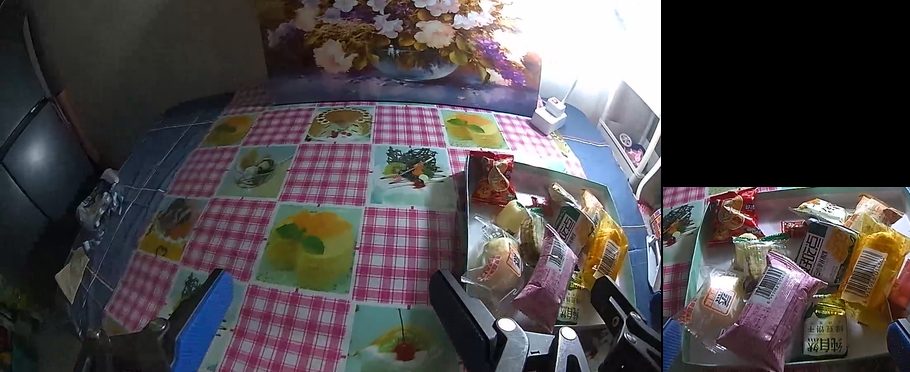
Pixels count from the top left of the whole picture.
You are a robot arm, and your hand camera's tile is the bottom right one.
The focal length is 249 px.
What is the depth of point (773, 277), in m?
0.218
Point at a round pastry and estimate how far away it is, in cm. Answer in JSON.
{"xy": [717, 301], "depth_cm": 22.2}
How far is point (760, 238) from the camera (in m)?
0.277
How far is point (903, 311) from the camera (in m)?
0.221
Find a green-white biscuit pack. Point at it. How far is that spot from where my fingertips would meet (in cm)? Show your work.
Where the fingertips would meet: at (783, 314), depth ≈ 12.9 cm
Green-white biscuit pack: at (826, 329), depth ≈ 22.0 cm
Ahead = object depth - fingertip depth = 22.0 - 12.9 = 9.1 cm
Right of the fingertips ≈ 4.0 cm
Down from the fingertips ≈ 4.1 cm
Total distance = √(ahead² + right² + down²) = √(9.1² + 4.0² + 4.1²) = 10.8 cm
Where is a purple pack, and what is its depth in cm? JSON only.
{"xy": [773, 309], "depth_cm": 19.9}
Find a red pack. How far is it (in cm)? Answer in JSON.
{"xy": [733, 216], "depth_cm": 30.8}
